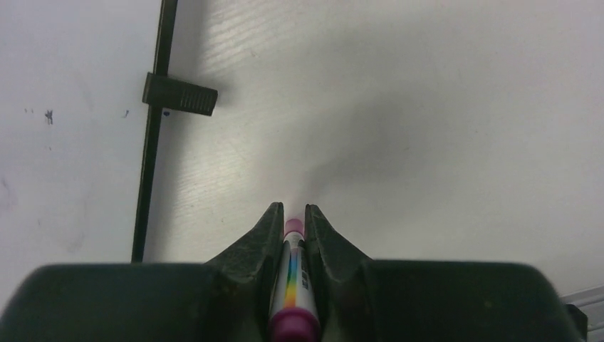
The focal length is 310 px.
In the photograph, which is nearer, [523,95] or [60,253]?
[60,253]

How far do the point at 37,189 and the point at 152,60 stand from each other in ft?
0.233

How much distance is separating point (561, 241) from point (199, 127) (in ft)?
0.811

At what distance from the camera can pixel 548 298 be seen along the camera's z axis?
0.031m

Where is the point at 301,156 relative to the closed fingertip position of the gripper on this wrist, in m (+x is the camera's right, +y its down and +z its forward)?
(0.004, -0.026, 0.029)

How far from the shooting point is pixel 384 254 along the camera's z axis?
0.671ft

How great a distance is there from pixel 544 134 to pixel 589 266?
4.48 inches

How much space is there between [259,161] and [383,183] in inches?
2.96

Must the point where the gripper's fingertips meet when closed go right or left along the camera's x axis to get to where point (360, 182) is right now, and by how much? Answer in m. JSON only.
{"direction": "right", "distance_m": 0.040}

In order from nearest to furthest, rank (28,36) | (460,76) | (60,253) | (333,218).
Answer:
(28,36)
(60,253)
(460,76)
(333,218)

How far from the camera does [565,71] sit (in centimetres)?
16.8

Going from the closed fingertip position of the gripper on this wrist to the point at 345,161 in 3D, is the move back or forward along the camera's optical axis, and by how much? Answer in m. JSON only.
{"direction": "forward", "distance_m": 0.031}

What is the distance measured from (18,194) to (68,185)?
1.7 centimetres

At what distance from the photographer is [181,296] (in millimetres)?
31

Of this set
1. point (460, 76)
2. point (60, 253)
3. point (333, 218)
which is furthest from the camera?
point (333, 218)

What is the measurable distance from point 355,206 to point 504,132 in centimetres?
9.7

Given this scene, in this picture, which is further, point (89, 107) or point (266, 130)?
point (266, 130)

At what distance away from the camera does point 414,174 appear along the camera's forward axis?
18.5cm

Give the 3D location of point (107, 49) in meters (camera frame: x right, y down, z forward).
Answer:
(-0.074, -0.046, 0.117)

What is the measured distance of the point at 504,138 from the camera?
180mm

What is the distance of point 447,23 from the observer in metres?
0.157

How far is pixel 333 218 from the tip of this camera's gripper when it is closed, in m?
0.052

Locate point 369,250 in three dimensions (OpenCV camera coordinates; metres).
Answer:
(0.046, 0.052, 0.203)

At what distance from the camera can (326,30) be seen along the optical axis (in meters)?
0.155

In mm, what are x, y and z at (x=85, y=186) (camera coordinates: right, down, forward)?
(-95, 7, 135)

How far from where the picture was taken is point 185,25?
15.0 centimetres

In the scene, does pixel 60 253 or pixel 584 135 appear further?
pixel 584 135
